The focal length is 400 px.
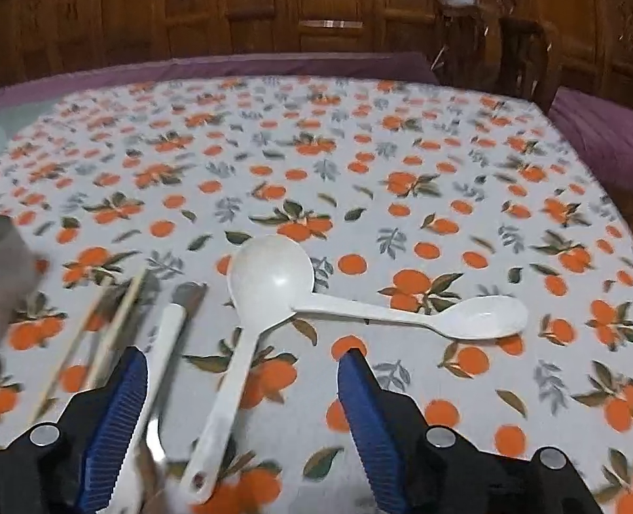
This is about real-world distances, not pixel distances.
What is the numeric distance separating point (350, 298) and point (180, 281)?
121 mm

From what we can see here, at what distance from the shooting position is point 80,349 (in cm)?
22.8

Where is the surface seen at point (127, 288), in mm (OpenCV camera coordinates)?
(-136, 23, 270)

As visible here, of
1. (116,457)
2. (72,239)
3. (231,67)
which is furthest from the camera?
(231,67)

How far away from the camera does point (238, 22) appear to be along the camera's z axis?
1112 mm

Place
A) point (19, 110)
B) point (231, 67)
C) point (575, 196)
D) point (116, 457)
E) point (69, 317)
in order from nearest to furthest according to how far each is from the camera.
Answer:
point (116, 457), point (69, 317), point (575, 196), point (19, 110), point (231, 67)

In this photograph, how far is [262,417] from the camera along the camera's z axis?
204 mm

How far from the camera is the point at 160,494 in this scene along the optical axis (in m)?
0.166

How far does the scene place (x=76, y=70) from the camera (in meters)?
1.220

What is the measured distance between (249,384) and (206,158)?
10.71 inches

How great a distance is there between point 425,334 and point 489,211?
161 millimetres

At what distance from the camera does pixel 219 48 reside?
1154 mm

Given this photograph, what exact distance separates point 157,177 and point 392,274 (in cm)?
25.6

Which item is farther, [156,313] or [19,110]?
[19,110]

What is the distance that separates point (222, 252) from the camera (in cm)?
30.0

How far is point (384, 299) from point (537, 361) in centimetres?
11.6

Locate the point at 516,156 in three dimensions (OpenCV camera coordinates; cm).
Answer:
(24.5, -11.7, 43.2)

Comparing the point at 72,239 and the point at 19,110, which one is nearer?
the point at 72,239

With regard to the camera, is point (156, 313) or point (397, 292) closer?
point (156, 313)

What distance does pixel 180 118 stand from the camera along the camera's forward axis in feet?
1.641

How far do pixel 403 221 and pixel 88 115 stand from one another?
1.691ft

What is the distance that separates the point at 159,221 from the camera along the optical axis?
1.081 ft

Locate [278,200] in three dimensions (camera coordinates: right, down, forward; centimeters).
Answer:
(-3.3, -4.9, 35.2)
